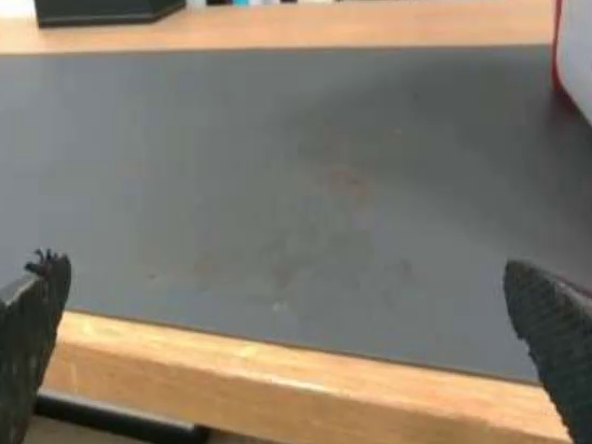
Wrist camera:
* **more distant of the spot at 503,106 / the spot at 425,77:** the spot at 425,77
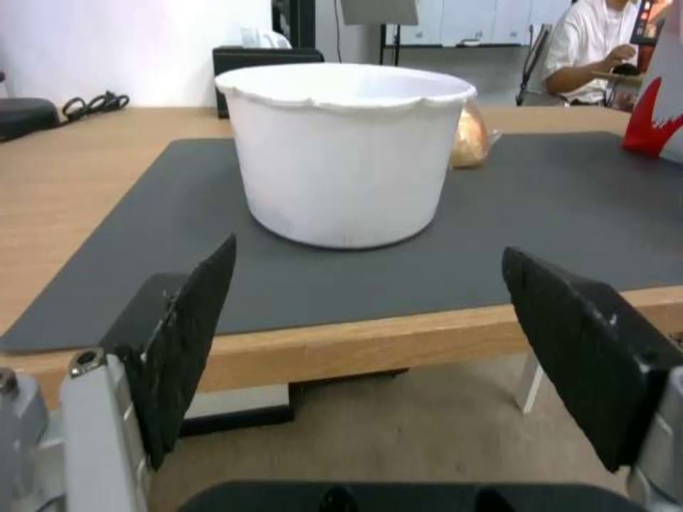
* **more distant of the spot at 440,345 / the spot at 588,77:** the spot at 588,77
